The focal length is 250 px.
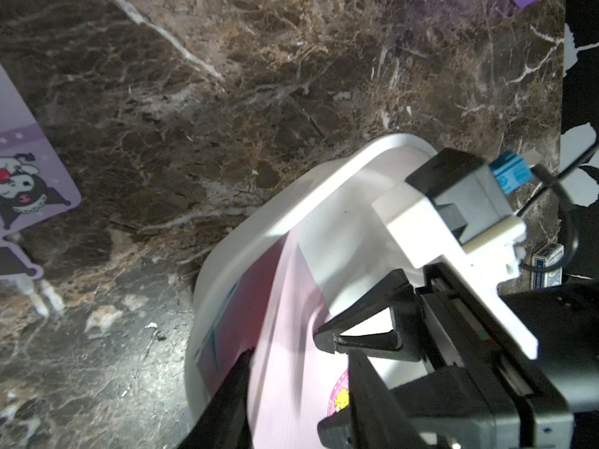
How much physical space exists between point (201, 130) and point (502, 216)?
0.485 feet

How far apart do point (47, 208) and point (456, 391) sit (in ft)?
0.609

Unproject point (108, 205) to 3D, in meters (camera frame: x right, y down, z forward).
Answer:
(-0.092, -0.009, 0.120)

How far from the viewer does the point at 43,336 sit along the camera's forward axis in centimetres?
11.5

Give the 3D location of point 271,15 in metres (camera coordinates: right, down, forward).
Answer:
(-0.016, -0.116, 0.146)

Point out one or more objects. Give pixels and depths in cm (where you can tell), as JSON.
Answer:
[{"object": "lilac sticker sheet", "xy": [3, 175], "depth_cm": 10.1}, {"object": "pink-striped sticker sheet", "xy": [288, 296]}, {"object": "blue-edged sheet", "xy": [214, 342]}]

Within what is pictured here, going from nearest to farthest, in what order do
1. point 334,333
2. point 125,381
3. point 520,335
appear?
1. point 520,335
2. point 125,381
3. point 334,333

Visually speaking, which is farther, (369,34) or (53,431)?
(369,34)

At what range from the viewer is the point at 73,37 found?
10.6cm

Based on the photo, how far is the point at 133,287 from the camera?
0.428 feet

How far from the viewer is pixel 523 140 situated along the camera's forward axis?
1.086 ft

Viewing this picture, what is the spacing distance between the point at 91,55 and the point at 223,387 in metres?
0.139

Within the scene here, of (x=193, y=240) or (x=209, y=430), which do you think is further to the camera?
(x=193, y=240)

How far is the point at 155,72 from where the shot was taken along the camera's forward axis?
4.79 inches

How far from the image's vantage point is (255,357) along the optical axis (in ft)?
0.268

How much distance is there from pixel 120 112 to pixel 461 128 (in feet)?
0.955

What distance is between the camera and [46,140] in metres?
0.106

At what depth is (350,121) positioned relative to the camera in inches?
7.30
